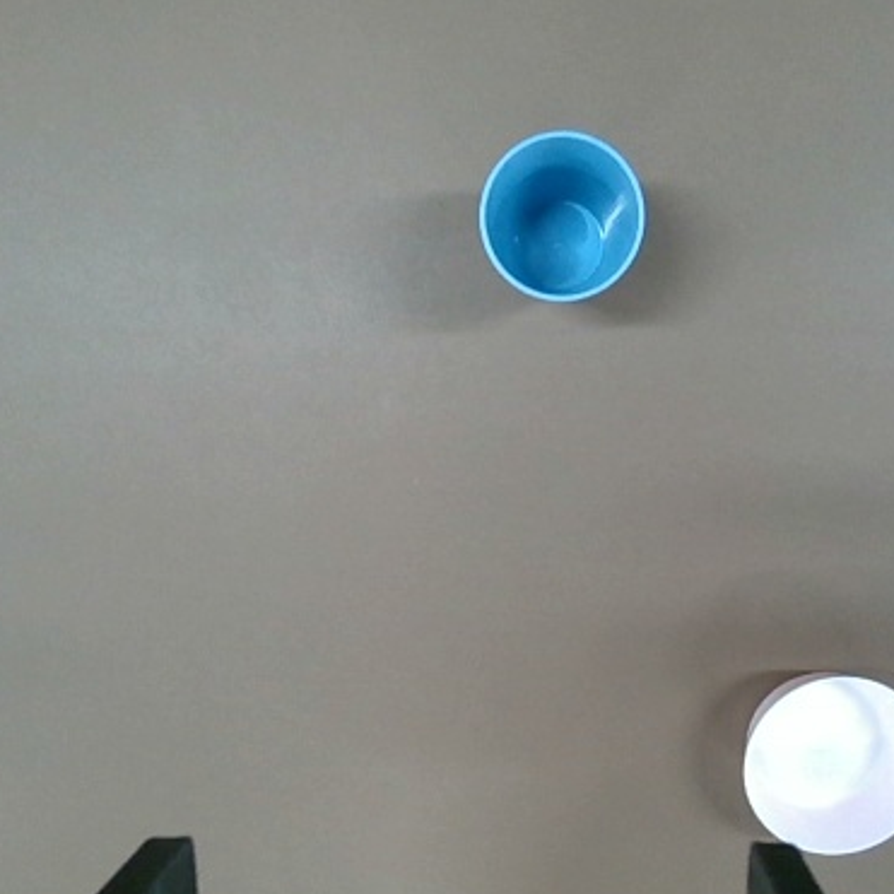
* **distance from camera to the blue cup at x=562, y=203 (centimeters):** 55.6
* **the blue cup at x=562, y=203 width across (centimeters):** 8.9
